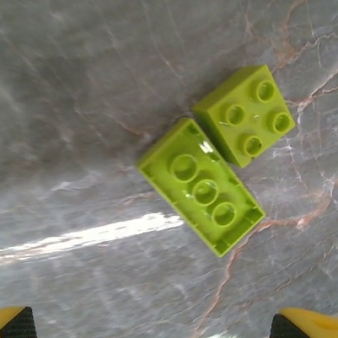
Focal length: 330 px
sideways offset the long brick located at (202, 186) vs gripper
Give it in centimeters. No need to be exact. Right by 2 cm
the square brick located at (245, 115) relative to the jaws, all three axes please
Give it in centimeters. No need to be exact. Right by 4 cm, up by 4 cm, forward by 7 cm
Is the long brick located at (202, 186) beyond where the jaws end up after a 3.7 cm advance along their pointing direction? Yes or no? Yes
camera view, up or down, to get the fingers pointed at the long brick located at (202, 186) Up
